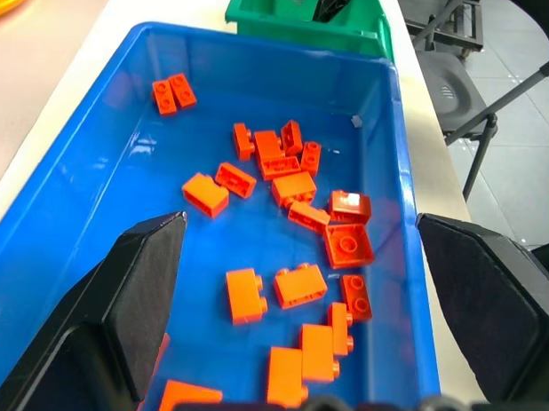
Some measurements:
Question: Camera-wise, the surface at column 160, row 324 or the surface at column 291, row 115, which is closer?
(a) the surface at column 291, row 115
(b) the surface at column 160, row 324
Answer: (b) the surface at column 160, row 324

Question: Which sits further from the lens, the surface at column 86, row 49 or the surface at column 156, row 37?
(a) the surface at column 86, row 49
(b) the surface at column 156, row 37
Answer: (a) the surface at column 86, row 49

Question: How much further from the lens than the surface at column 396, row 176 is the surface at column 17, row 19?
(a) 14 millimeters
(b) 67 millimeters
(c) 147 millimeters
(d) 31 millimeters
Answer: (c) 147 millimeters

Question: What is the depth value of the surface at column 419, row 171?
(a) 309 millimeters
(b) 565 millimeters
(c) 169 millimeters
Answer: (a) 309 millimeters

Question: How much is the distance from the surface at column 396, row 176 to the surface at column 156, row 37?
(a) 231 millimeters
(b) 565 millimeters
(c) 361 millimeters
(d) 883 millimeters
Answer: (a) 231 millimeters

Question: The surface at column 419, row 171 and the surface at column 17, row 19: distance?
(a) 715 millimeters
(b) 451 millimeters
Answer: (b) 451 millimeters

